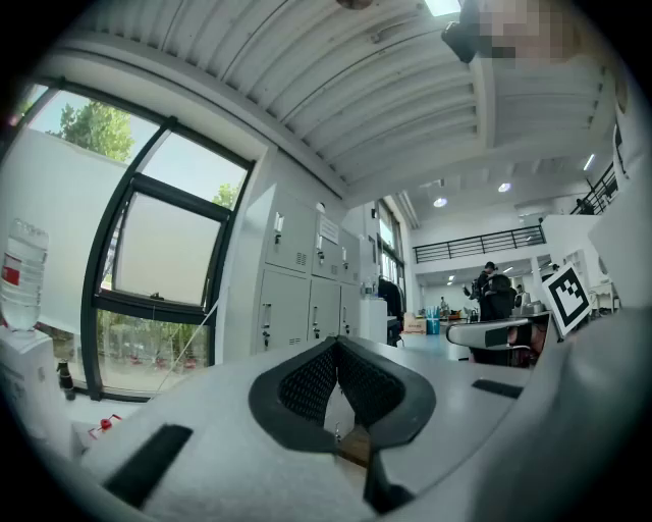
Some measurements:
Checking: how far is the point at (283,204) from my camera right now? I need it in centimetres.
78.8 centimetres
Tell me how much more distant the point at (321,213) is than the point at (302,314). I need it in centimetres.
24.2 centimetres
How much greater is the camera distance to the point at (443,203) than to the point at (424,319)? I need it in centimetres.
110.2 centimetres
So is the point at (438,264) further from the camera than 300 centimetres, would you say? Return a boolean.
true
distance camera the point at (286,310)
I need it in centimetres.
71.7 centimetres
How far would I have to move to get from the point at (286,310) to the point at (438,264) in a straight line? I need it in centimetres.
665.5 centimetres
